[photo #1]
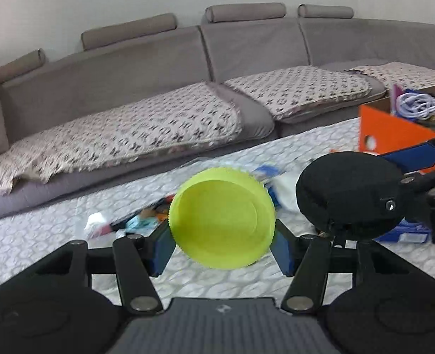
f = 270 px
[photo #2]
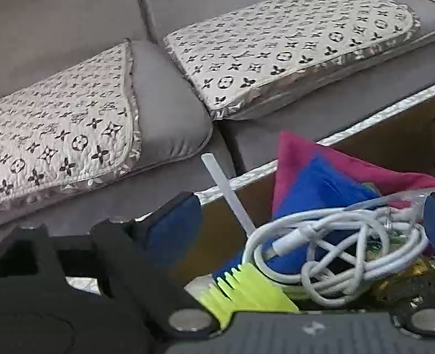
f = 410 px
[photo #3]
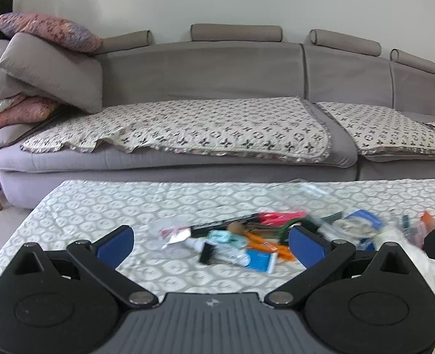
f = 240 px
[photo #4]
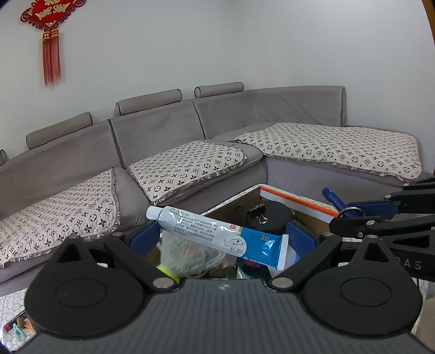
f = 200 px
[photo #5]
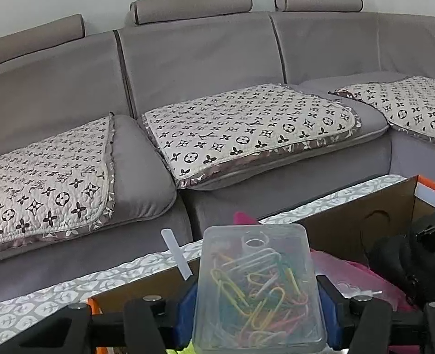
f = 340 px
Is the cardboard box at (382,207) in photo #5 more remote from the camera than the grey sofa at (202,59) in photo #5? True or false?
False.
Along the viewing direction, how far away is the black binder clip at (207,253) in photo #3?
10.5 in.
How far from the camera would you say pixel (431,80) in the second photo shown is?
40.1 in.
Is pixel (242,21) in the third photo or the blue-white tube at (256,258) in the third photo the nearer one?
The blue-white tube at (256,258) in the third photo.
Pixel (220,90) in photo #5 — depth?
60.5 in.
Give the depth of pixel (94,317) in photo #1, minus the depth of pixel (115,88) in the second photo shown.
-34.8 in.
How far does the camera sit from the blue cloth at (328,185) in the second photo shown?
8.2 in.
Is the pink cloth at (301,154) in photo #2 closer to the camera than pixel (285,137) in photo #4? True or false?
True.
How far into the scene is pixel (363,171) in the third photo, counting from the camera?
33.5 in.
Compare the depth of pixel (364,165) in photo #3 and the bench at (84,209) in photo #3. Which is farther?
Pixel (364,165) in photo #3.
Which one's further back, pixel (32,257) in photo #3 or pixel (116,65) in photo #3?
Pixel (116,65) in photo #3.
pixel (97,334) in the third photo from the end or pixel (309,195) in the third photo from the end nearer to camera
Pixel (97,334) in the third photo from the end.
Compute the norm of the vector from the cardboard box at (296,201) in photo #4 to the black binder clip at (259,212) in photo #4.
3.8 in.
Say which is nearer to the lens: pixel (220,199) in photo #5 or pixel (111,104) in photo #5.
Pixel (220,199) in photo #5.
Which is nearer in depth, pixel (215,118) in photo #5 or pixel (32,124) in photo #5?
Pixel (215,118) in photo #5.
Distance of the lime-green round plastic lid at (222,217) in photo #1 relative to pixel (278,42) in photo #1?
68.3 in.
